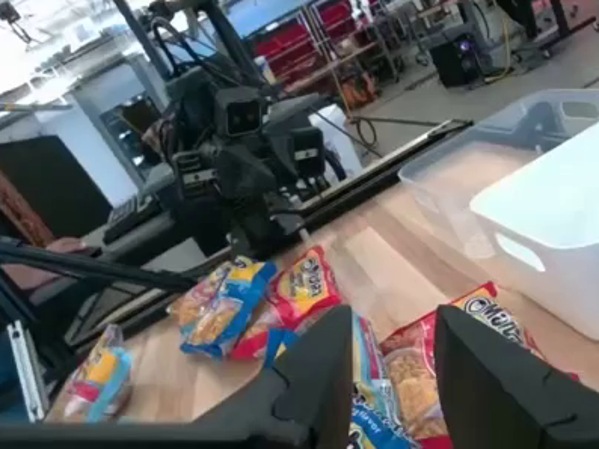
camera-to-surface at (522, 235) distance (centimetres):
29.0
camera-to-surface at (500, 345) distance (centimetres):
7.9
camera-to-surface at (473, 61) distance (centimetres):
402.5
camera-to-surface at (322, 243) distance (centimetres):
64.1
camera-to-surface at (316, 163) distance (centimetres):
62.1
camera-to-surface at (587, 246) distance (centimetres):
25.7
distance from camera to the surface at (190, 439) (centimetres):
3.5
